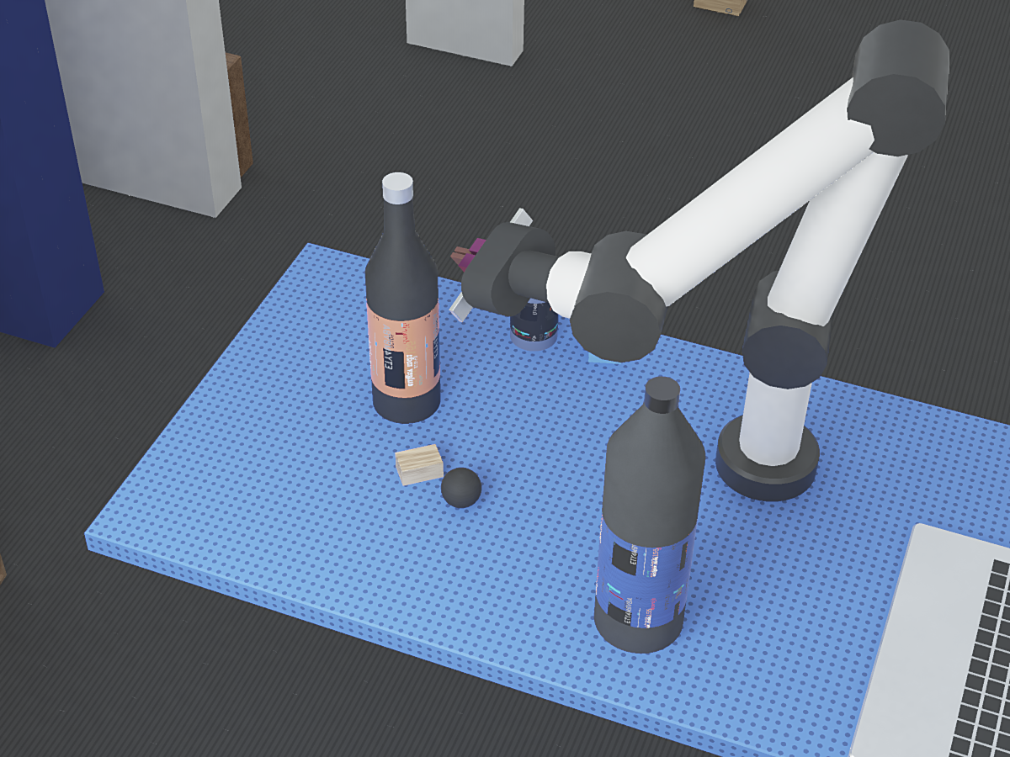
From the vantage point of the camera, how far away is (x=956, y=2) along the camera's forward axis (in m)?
4.235

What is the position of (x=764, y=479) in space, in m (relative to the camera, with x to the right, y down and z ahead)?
(0.269, 0.105, 1.702)

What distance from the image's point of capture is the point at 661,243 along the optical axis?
145.1 cm

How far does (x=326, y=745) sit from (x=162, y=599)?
16.43 inches

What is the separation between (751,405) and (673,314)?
165.1cm

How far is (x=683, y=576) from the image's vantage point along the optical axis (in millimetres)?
1523

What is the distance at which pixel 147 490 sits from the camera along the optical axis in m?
1.727

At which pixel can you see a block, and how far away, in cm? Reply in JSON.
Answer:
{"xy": [419, 464], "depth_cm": 172.7}

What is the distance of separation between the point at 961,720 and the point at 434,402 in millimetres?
647

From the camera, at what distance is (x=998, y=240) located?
3.510m

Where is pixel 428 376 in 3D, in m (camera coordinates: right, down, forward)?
(-0.082, -0.002, 1.770)

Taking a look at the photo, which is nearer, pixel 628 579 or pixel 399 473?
pixel 628 579

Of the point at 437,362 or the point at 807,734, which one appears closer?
the point at 807,734

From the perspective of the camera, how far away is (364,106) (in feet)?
12.653

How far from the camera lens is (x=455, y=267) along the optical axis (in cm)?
342.4

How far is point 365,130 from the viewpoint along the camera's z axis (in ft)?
12.414

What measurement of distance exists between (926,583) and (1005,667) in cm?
11.7
